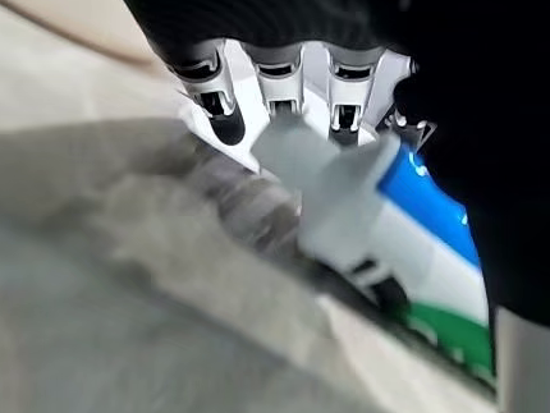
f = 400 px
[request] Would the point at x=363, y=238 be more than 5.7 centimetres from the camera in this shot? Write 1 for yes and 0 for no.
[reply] 1
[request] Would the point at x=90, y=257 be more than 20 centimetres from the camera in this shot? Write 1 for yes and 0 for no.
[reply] 0
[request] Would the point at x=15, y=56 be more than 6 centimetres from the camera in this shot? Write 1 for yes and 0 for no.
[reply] 1
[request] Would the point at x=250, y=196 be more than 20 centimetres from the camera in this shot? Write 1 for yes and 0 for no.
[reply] 0
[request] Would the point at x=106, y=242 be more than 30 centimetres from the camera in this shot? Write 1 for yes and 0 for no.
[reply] 0
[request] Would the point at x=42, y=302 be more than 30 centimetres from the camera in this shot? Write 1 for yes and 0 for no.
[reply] 0
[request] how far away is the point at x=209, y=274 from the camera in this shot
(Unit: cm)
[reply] 13.6 centimetres from the camera.
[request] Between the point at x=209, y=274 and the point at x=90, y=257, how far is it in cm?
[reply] It's about 3.5 centimetres.
